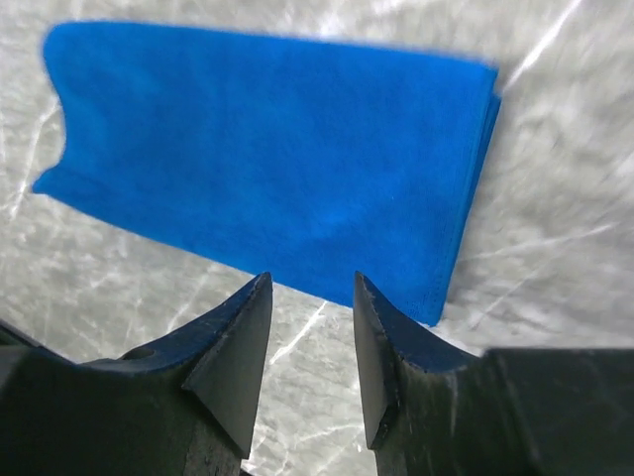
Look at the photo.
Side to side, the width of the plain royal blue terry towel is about 15.1 cm.
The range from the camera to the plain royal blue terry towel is 23.6 cm.
